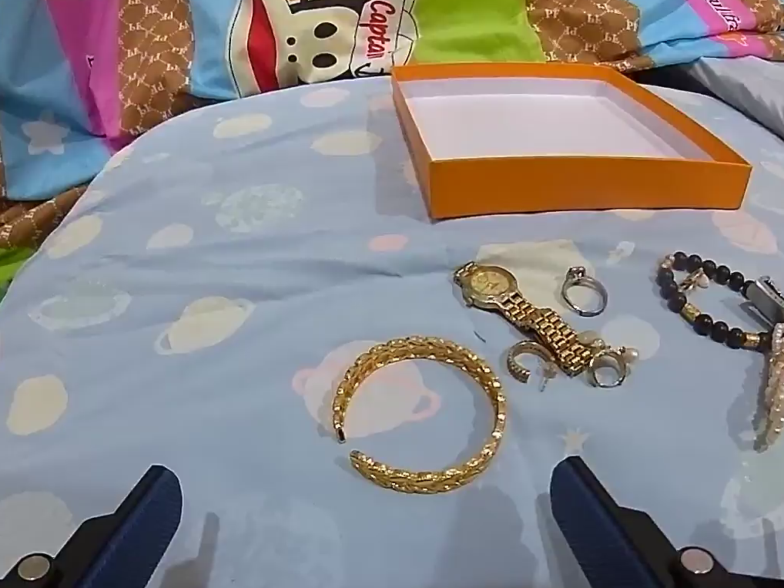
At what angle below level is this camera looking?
roughly 42°
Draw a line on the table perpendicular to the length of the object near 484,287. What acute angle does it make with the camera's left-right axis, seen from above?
roughly 26°
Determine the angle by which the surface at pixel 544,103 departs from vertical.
roughly 87°
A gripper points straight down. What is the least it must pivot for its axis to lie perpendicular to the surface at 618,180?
roughly 88°
